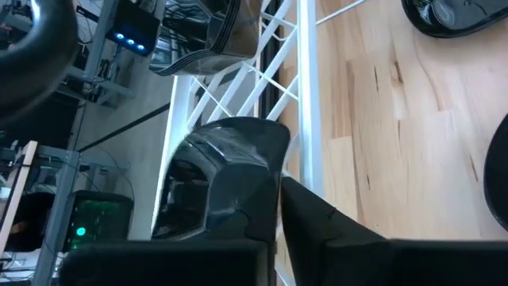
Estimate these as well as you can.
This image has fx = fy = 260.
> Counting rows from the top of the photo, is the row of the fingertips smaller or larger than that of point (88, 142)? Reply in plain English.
The row number is larger for the fingertips.
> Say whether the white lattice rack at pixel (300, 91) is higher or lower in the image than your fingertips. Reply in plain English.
In the image, the white lattice rack at pixel (300, 91) appears higher than the fingertips.
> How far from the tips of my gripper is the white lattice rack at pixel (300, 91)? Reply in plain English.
Close to 0.054 metres.
